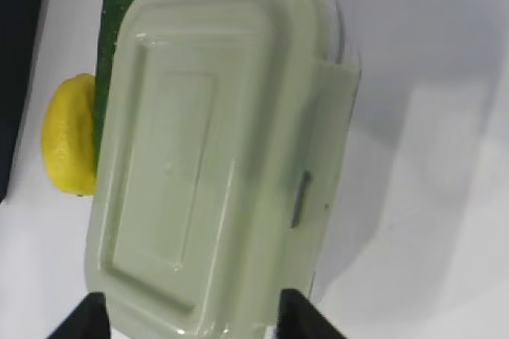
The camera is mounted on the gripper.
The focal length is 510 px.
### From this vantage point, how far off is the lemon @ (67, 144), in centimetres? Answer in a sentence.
Relative to the camera, the lemon @ (67, 144) sits at a depth of 28.1 cm.

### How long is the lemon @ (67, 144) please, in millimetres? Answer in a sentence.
Tip to tip, the lemon @ (67, 144) measures about 65 mm.

